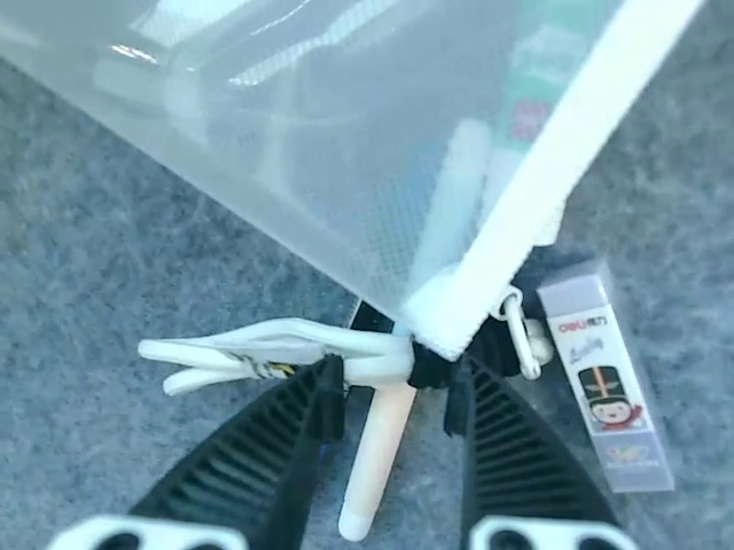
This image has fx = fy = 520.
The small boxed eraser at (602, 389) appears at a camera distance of 0.13 m.
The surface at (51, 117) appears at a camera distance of 0.18 m.
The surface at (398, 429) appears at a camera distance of 0.16 m.
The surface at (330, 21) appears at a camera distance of 0.14 m.
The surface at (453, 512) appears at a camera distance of 0.17 m.
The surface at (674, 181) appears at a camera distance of 0.13 m.
